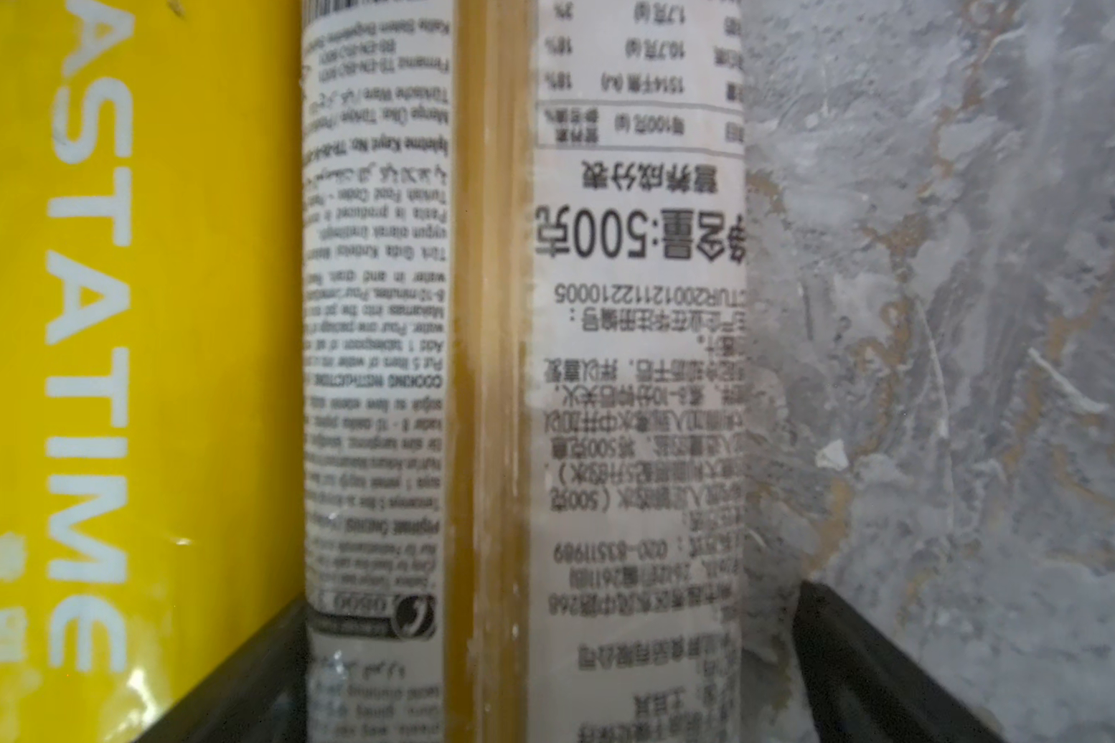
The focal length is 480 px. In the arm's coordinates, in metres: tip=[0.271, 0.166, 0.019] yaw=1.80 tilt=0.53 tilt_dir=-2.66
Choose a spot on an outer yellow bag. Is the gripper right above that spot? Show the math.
Outer yellow bag: pixel (109, 447)
Where the gripper would land: (555, 613)
Gap right in the image ≈ -0.075 m
Gap up in the image ≈ 0.033 m
Image right, in the arm's axes = (cos(yaw), sin(yaw)) = (cos(1.80), sin(1.80)) = (-0.227, 0.974)
Image up, in the arm's axes = (-sin(yaw), cos(yaw)) = (-0.974, -0.227)
Move = gap right × image right + gap up × image up = -0.075 × (-0.227, 0.974) + 0.033 × (-0.974, -0.227) = (-0.015, -0.081) m
Goal = tip + move = (0.271, 0.166) + (-0.015, -0.081) = (0.256, 0.085) m
Distance to move = √((-0.015)² + (-0.081)²) = 0.082 m
Lined up (within 0.02 m)? 0.082 ≥ 0.02, so no
